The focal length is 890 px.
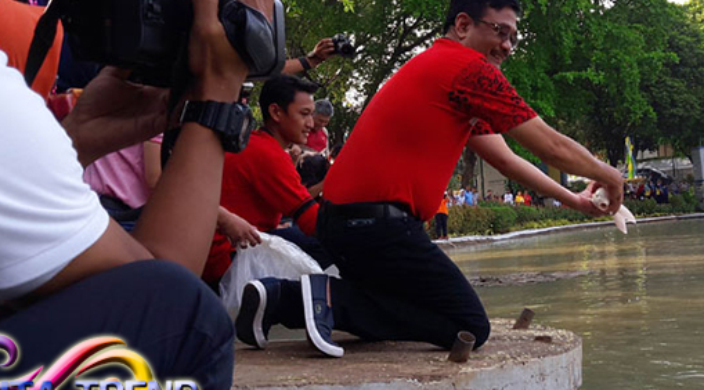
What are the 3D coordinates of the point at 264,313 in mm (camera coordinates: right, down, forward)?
(-401, 544, 4097)

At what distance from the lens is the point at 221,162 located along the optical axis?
1830 mm

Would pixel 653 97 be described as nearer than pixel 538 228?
No

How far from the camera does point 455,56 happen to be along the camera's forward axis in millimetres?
4157

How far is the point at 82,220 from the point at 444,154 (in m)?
2.76

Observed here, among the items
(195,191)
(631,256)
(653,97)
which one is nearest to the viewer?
(195,191)

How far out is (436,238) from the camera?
22409mm

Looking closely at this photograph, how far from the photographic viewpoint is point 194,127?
5.97ft

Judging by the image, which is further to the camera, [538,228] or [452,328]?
[538,228]

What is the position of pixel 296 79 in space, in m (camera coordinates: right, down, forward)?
(-0.33, -0.69, 5.34)

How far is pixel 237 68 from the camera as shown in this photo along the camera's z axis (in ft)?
6.22

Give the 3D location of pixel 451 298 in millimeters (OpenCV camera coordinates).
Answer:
(446, 462, 3969)

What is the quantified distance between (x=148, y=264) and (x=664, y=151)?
76.0 meters

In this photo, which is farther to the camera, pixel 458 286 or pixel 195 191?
pixel 458 286

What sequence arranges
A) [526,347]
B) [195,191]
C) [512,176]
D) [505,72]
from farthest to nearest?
[505,72], [512,176], [526,347], [195,191]

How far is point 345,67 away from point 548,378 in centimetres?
2217

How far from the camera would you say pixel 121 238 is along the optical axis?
1.58 m

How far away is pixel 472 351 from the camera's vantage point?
3839mm

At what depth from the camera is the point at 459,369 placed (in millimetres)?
3308

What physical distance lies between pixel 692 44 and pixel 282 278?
43141 mm

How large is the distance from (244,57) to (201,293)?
0.52 meters

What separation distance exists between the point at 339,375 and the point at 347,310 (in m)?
0.75

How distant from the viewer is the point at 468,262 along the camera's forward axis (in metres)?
14.9
